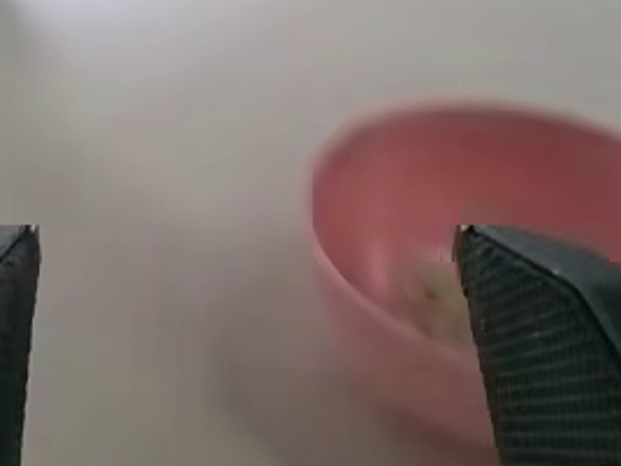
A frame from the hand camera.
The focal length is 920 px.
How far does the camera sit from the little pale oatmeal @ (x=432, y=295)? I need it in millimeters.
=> 304 millimeters or so.
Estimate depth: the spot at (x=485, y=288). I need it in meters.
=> It's 0.103 meters away.
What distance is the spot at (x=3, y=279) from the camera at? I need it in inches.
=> Estimated at 3.2 inches.
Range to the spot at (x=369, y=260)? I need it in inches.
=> Approximately 12.2 inches.
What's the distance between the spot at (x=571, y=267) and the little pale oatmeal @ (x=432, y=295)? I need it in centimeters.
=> Roughly 21.8 centimeters.
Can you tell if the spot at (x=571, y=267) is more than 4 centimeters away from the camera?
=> yes
